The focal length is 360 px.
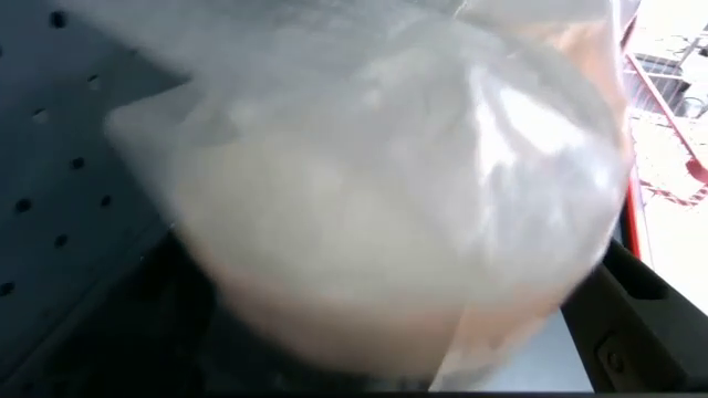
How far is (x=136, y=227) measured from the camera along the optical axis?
7.90 inches

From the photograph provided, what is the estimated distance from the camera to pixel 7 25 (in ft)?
0.423

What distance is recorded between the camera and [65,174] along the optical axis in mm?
158

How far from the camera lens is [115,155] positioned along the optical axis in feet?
0.576

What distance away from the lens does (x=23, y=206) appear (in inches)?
5.88

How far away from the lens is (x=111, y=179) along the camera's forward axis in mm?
178

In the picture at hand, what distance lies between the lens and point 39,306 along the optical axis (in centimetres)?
16.4

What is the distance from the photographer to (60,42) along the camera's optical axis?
0.143 meters

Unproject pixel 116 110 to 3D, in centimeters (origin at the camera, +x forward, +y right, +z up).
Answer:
(17.0, -11.4, 4.3)

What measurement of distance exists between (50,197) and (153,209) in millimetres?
56

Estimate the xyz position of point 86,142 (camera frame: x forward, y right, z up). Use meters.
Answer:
(0.162, -0.123, 0.027)

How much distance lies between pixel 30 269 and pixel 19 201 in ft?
0.104

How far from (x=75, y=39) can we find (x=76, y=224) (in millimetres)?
83

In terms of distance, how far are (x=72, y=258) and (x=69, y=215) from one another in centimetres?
2.3

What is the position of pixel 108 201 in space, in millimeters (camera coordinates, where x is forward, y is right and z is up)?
(182, -126, 0)

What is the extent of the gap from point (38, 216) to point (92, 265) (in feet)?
0.129

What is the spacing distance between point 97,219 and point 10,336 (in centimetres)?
6.0

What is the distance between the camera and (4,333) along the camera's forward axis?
15.6cm
